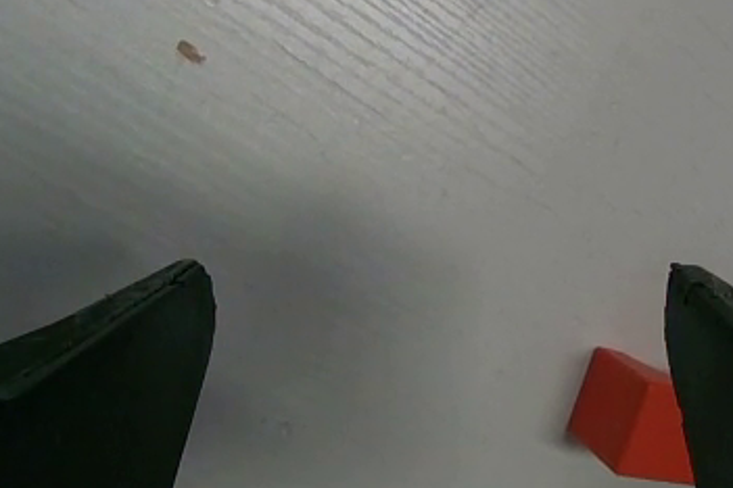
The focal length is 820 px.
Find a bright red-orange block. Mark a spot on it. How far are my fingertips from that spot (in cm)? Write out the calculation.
Where the fingertips would meet: at (435, 281), depth ≈ 14.9 cm
Bright red-orange block: at (627, 411), depth ≈ 24.0 cm
Forward = object depth - fingertip depth = 24.0 - 14.9 = 9.1 cm
Right of the fingertips ≈ 5.3 cm
Down from the fingertips ≈ 4.9 cm
Straight-line distance = √(forward² + right² + down²) = √(9.1² + 5.3² + 4.9²) = 11.6 cm
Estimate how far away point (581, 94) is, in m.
0.241
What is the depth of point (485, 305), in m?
0.243
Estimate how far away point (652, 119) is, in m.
0.252
